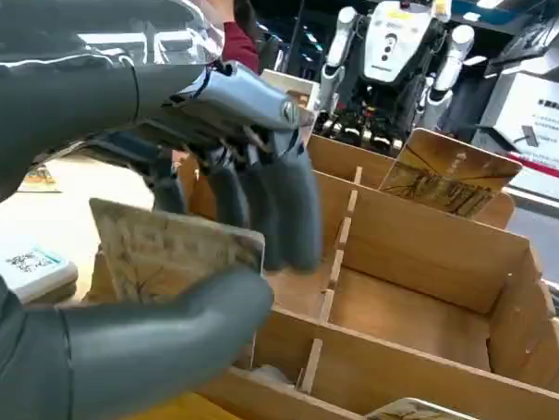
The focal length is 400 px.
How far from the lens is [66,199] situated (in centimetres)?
38.7

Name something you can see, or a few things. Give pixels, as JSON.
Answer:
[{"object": "card", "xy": [168, 256]}]

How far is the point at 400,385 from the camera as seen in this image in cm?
15.4

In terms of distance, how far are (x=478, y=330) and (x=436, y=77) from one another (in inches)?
73.38

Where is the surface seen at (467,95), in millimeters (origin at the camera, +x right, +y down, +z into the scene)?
(2816, -1710, 5977)

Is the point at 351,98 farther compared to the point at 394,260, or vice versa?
the point at 351,98

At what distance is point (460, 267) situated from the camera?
0.227 metres

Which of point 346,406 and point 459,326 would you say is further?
point 459,326

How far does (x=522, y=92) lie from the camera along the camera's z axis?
5.156 meters

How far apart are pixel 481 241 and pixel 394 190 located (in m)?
0.055

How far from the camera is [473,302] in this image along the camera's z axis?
9.15 inches

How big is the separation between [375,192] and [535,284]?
0.293 feet

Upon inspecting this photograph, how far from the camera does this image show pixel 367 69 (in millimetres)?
1876

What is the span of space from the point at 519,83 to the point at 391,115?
13.891ft

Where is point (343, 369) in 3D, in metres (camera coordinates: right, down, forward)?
(0.025, 0.063, 0.156)

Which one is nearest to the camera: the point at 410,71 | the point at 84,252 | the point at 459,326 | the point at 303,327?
the point at 303,327

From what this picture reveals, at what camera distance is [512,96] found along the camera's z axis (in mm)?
5206

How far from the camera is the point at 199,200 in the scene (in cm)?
24.9
